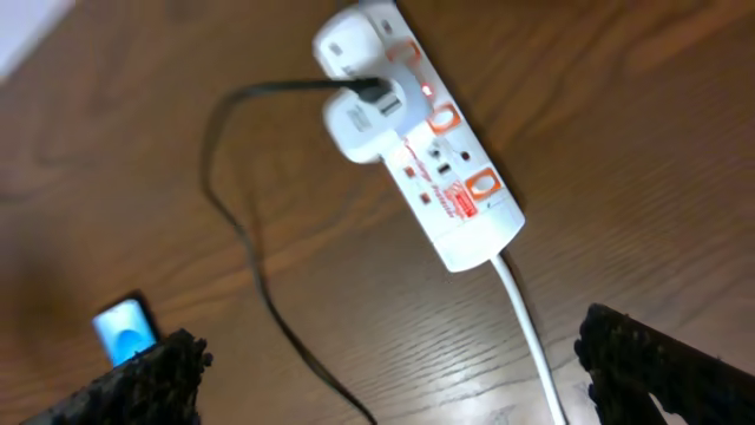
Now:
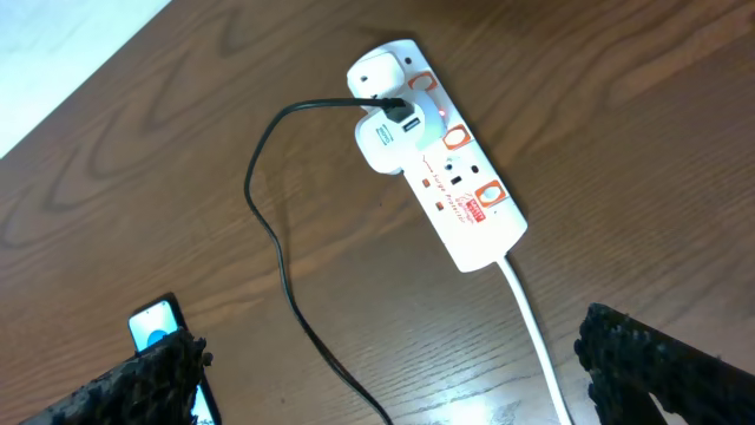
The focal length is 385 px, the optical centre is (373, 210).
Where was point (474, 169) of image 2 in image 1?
[465, 156]
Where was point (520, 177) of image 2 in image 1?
[517, 164]
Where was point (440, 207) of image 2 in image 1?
[426, 199]
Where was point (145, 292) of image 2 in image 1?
[110, 289]
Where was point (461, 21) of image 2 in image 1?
out of view
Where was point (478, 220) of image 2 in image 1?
[469, 214]
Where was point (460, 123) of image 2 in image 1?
[448, 101]
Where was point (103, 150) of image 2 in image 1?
[49, 134]
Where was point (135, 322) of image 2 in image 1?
[102, 322]
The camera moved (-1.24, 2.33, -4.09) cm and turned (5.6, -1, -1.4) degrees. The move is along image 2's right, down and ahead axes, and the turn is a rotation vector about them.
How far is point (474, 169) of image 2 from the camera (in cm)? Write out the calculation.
In image 1: (465, 156)
Lens distortion: small
With the camera's turn undone = (465, 156) rotated by (-5.6, 1, 1.4) degrees = (472, 196)
Disparity in y = 196 - 169 = 27 px
Pixels from centre = 196 - 210 = -14 px
Depth = (focal length × move down - pixels from centre × move ahead) / disparity = (385 × 2.33 - (-14) × (-4.09)) / 27 = (897.05 - 57.26) / 27 = 839.79 / 27 = 31.1 cm
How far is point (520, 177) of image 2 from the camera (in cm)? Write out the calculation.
In image 1: (517, 164)
Lens distortion: small
With the camera's turn undone = (517, 164) rotated by (-5.6, 1, 1.4) degrees = (524, 205)
Disparity in y = 205 - 177 = 28 px
Pixels from centre = 205 - 210 = -5 px
Depth = (focal length × move down - pixels from centre × move ahead) / disparity = (385 × 2.33 - (-5) × (-4.09)) / 28 = (897.05 - 20.45) / 28 = 876.6 / 28 = 31.3 cm
